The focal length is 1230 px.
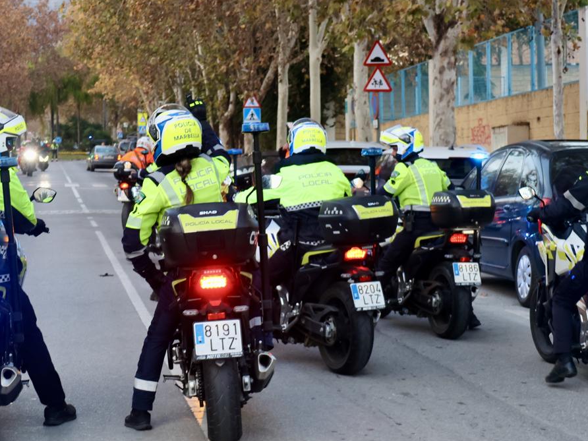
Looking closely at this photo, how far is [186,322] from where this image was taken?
6.70 meters

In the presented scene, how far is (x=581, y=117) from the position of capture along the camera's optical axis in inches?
1040

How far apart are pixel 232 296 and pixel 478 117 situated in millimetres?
28494

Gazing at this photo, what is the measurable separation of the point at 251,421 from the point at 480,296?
646 centimetres

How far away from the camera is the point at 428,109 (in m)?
40.6

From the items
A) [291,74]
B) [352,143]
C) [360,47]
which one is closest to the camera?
[352,143]

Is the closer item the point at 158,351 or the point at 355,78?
the point at 158,351

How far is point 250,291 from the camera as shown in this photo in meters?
6.88

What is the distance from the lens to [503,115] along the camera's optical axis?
105ft

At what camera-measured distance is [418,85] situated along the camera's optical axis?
41.0 m

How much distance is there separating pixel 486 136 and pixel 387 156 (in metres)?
22.3

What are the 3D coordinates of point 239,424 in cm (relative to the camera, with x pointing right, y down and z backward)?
(-29, 109, -657)

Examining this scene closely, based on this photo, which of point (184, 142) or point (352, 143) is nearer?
point (184, 142)

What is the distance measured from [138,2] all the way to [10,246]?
29.1 m

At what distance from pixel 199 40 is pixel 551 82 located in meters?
17.5

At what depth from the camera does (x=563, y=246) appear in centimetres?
818

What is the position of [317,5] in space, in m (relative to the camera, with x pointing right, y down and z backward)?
(0.45, -4.14, -23.65)

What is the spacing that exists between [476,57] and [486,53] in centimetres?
100

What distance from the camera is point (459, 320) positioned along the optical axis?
32.7ft

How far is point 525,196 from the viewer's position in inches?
324

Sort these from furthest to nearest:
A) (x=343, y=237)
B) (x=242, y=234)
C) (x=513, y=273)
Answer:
1. (x=513, y=273)
2. (x=343, y=237)
3. (x=242, y=234)

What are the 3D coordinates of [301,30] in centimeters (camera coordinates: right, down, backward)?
(26, -647, -4183)

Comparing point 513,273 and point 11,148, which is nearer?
point 11,148
